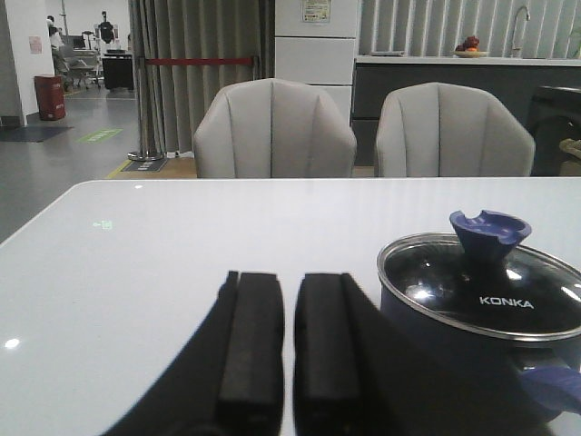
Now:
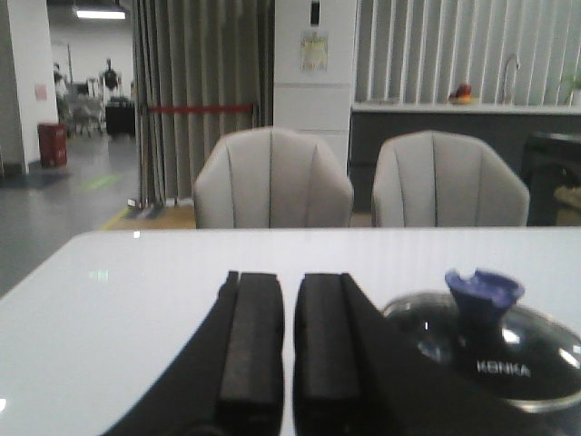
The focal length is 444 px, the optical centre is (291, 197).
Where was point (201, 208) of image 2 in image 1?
[202, 158]
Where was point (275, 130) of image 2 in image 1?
[276, 81]
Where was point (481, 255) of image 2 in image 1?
[484, 203]
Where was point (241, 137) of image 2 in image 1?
[240, 88]
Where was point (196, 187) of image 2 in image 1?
[196, 138]
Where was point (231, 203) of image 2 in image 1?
[232, 154]
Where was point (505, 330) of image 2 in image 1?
[508, 267]
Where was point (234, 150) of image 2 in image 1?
[234, 101]
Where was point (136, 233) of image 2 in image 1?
[138, 184]
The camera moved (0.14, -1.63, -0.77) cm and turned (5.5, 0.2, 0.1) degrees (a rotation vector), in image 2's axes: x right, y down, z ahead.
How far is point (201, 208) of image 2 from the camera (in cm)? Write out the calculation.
Match in image 1: (202, 158)
Lens distortion: small
Corrected for the turn = (202, 158) rotated by (-5.5, -0.2, -0.1) degrees = (201, 201)
Parallax in y = 201 − 208 = -7 px, too small to triangulate
Estimated depth ≈ 127.3 cm
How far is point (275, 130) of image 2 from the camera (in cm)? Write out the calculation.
Match in image 1: (276, 81)
Lens distortion: small
Corrected for the turn = (276, 81) rotated by (-5.5, -0.2, -0.1) degrees = (275, 126)
Parallax in y = 126 − 130 = -4 px, too small to triangulate
Estimated depth ≈ 143.6 cm
